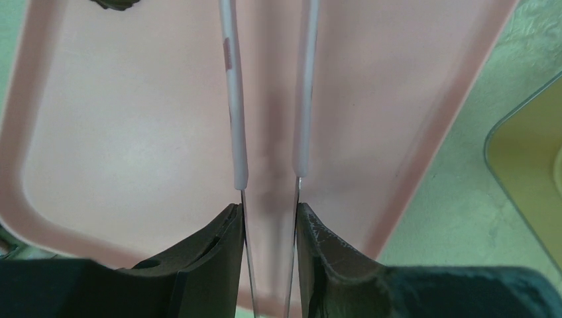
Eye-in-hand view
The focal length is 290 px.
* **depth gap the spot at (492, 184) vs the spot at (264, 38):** 0.03 meters
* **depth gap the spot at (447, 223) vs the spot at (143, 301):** 0.14 meters
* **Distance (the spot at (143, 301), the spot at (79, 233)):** 0.16 meters
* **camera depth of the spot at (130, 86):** 0.15 meters
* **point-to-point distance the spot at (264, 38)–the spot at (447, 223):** 0.17 meters
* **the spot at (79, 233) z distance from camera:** 0.17 meters
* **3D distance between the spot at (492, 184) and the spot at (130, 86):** 0.23 meters
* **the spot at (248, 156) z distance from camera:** 0.17 meters
